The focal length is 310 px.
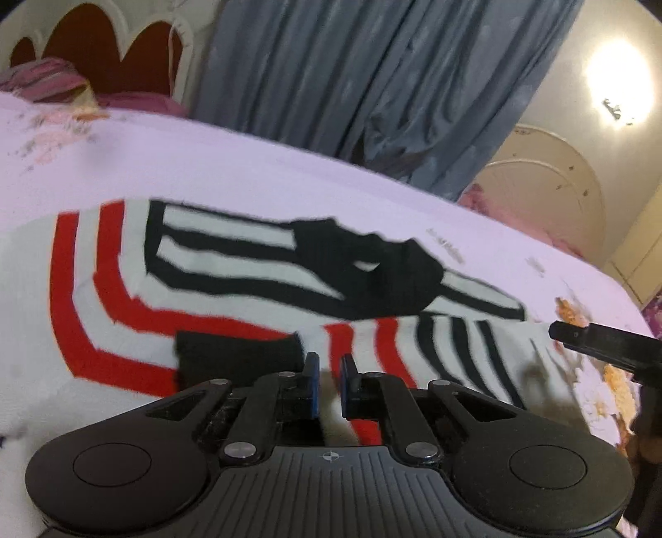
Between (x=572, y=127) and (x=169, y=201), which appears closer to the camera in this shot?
(x=169, y=201)

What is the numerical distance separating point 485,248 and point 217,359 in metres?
0.384

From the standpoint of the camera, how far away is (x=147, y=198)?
0.226 metres

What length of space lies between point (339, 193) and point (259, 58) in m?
1.152

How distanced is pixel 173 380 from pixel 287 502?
0.119 meters

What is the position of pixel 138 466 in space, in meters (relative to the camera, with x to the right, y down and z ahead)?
(-0.040, 0.038, 0.047)

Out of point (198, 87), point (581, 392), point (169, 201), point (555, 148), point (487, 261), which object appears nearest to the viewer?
point (169, 201)

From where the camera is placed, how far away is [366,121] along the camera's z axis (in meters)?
1.233

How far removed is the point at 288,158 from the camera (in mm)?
372

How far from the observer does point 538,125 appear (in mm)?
1241

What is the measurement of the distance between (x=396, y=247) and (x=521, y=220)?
68.14 inches

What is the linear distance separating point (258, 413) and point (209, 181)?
0.860 ft

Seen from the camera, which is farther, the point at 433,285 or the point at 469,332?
the point at 433,285

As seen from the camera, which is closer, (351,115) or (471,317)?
(471,317)

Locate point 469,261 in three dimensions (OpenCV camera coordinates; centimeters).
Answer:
(17.0, -3.1, 35.4)

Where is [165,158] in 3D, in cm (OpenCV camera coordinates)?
(-17.9, -13.8, 27.9)

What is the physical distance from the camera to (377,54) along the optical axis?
1044 millimetres

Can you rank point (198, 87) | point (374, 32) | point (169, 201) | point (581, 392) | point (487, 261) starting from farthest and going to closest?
point (198, 87)
point (374, 32)
point (487, 261)
point (581, 392)
point (169, 201)

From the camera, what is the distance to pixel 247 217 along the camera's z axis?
24.9 centimetres

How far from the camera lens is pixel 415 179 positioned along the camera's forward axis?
136.2 cm

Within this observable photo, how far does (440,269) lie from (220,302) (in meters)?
0.214

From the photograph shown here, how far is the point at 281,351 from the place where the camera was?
170 millimetres

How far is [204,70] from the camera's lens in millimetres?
1032
